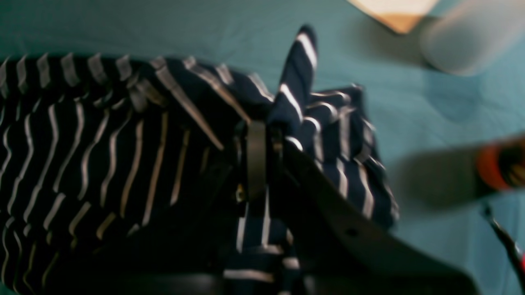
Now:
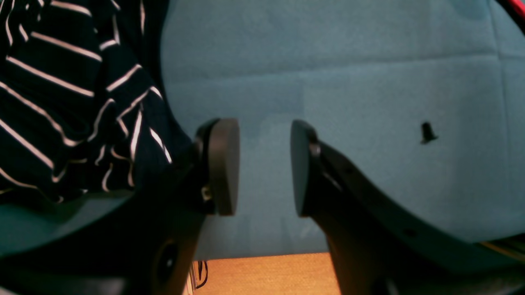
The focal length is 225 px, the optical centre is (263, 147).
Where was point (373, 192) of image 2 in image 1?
on the gripper
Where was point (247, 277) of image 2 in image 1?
out of view
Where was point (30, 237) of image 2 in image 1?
out of view
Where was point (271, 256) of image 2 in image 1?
out of view
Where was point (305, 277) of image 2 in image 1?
out of view
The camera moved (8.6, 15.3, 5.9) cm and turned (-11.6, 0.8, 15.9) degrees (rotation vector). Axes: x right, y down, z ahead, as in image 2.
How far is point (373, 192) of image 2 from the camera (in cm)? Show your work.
Same point in image 1: it moves with the camera, so can't triangulate
Estimated depth ~ 6.8 cm
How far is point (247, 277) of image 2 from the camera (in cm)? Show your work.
Same point in image 1: out of view, so can't triangulate
Estimated depth ~ 20.5 cm
